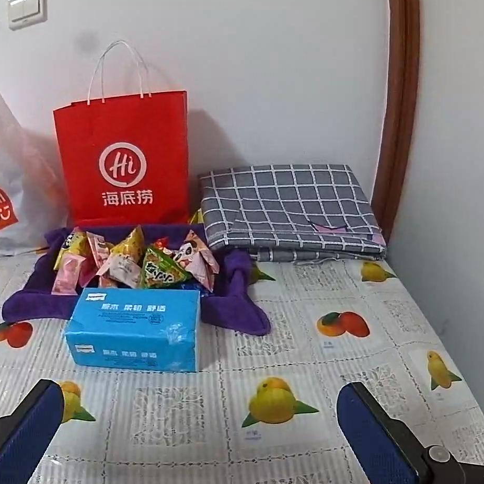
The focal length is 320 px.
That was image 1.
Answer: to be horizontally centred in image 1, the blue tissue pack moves right.
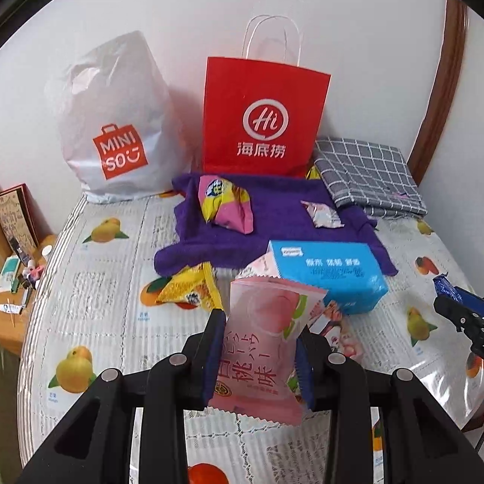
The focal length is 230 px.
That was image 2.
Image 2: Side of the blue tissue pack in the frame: right.
